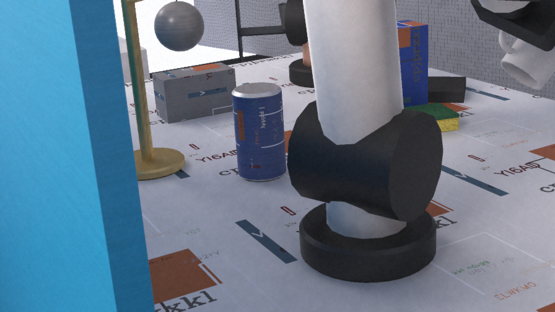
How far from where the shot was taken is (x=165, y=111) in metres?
1.274

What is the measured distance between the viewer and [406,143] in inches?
27.21

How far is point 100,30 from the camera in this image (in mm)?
341

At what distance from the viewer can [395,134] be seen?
2.237ft

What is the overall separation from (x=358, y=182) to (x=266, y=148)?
0.290 m

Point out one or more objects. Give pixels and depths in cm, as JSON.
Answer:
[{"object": "can", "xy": [259, 131], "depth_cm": 96.3}, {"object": "box", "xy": [194, 91], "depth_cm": 127.5}, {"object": "ball", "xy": [179, 26], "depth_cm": 81.5}]

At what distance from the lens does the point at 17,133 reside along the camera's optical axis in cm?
58.4

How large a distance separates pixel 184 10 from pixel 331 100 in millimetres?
226

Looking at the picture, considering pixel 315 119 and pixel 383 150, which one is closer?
pixel 383 150

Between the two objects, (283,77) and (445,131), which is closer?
(445,131)

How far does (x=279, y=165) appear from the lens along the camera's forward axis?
0.991 meters

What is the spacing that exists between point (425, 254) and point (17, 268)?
0.449 meters

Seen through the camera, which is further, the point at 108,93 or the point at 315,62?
the point at 315,62

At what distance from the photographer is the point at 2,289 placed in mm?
1123

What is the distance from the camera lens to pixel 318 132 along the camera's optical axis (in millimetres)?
728

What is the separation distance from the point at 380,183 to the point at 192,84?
65.1 centimetres

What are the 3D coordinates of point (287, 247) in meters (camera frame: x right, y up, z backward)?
(0.011, -0.099, -0.808)

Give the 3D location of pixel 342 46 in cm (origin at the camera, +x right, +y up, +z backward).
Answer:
(5.8, 9.7, -66.0)
